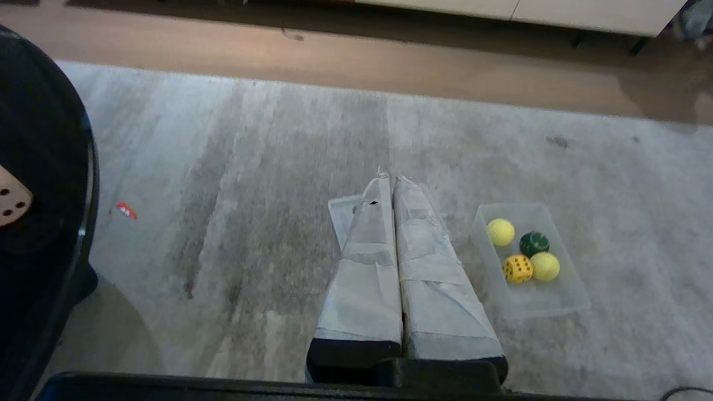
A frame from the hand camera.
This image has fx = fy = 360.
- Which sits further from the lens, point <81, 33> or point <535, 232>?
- It's point <81, 33>.
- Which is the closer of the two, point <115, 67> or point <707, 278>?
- The closer one is point <707, 278>.
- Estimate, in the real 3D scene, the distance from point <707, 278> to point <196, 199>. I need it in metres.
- roughly 1.300 m
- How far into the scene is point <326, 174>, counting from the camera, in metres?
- 0.964 m, roughly.
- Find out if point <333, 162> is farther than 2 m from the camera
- no
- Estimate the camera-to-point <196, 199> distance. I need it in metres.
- Roughly 0.878 m from the viewpoint.
